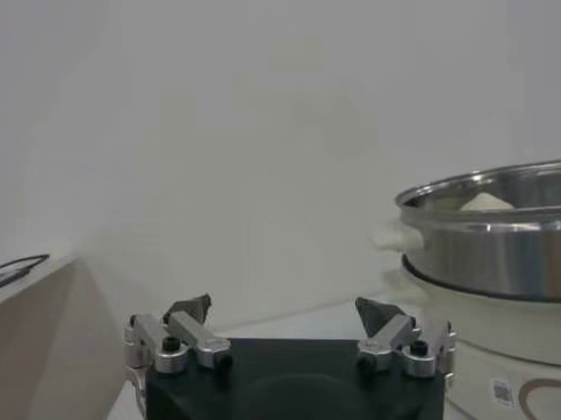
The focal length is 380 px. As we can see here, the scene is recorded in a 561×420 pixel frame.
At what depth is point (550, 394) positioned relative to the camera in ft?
1.006

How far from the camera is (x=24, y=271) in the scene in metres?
0.498

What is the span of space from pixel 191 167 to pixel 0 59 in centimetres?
35.9

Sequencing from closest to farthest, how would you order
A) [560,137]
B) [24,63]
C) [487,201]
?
[487,201], [24,63], [560,137]

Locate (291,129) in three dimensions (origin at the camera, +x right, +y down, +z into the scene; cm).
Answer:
(1.9, -14.0, 65.6)

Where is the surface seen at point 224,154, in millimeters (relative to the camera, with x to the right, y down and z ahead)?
(-98, -96, 655)

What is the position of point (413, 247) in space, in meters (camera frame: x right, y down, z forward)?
(0.130, 0.037, 0.373)

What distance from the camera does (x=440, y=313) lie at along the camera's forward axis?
36.9 cm

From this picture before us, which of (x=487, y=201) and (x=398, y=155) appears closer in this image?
(x=487, y=201)

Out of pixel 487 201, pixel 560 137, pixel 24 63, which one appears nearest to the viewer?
pixel 487 201

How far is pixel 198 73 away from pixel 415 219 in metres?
0.446

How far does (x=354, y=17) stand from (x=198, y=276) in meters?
0.529

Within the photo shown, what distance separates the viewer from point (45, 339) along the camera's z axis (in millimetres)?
682

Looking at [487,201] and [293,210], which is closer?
[487,201]

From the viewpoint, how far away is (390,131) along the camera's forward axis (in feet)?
2.192

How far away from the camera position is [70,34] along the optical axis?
0.610 metres

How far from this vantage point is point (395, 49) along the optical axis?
0.650m

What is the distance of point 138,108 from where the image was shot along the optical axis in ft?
2.078

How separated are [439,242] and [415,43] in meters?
0.447

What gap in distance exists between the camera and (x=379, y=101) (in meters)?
0.660

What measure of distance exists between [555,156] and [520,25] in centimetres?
24.2

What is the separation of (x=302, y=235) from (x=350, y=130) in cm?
20.4

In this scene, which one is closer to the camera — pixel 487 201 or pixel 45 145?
pixel 487 201
